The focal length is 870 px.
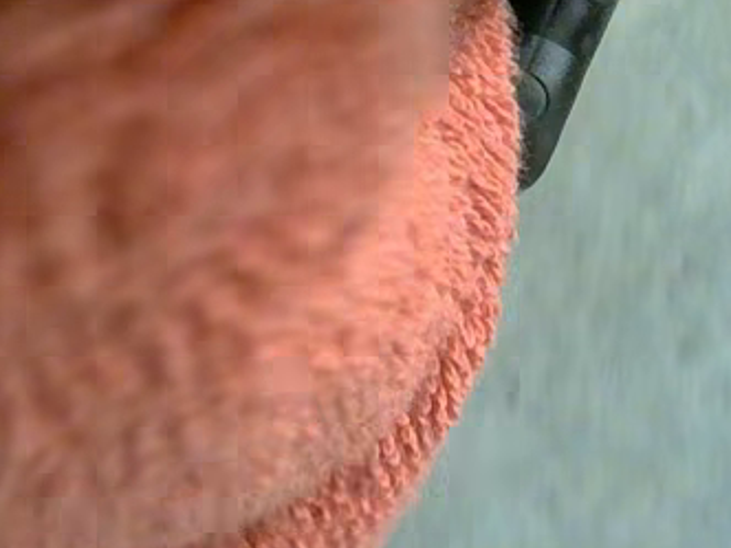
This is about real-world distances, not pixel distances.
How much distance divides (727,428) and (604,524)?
9.5 centimetres

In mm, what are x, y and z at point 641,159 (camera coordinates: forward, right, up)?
(543, 163, 70)

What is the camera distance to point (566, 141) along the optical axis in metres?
0.530

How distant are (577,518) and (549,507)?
18mm

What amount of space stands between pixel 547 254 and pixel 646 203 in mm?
71

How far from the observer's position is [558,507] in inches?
20.65

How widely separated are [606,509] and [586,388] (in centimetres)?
6.8

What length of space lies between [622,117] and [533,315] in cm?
13.2

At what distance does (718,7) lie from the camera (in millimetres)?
560

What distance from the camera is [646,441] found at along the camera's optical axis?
540mm

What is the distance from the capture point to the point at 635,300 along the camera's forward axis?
0.540 m

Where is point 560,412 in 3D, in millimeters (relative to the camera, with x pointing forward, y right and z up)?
(526, 108, -77)

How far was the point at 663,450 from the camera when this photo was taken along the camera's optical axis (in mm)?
544

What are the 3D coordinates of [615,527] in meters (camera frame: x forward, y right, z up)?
(0.534, 0.138, -0.141)

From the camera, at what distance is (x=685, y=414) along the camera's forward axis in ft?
1.797

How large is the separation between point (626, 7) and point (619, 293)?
0.568ft

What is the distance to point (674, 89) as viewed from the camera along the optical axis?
1.806 ft

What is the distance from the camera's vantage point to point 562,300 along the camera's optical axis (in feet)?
1.728
